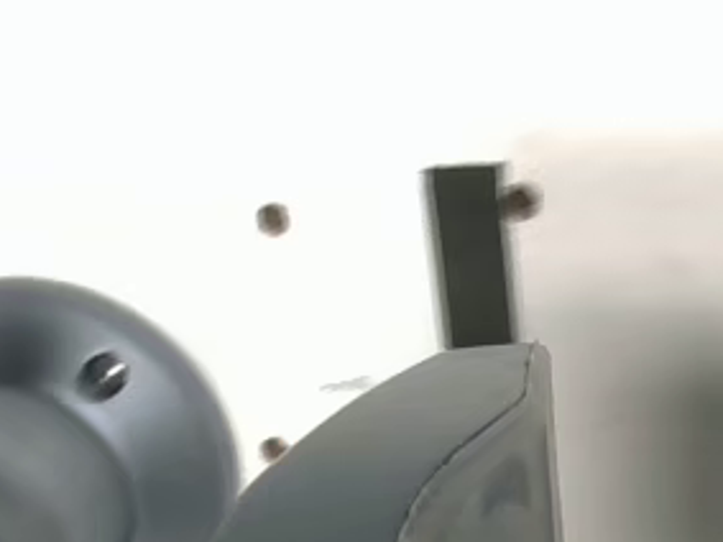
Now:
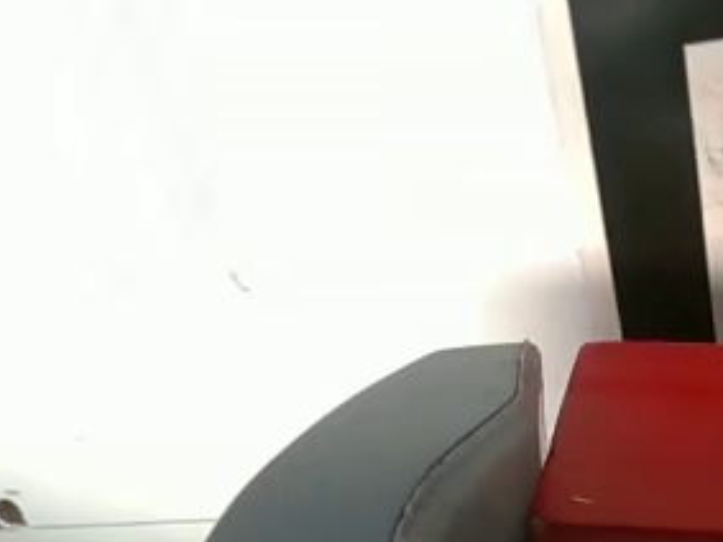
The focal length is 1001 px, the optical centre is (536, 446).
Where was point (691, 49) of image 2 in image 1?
out of view
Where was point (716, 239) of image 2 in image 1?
out of view
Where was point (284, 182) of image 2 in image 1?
out of view
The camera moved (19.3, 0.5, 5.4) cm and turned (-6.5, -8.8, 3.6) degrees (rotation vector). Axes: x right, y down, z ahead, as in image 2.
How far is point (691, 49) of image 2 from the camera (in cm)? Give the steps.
Same point in image 1: out of view, so can't triangulate
Estimated depth ≈ 16.6 cm
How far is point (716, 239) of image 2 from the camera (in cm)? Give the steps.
Same point in image 1: out of view, so can't triangulate
Estimated depth ≈ 18.3 cm
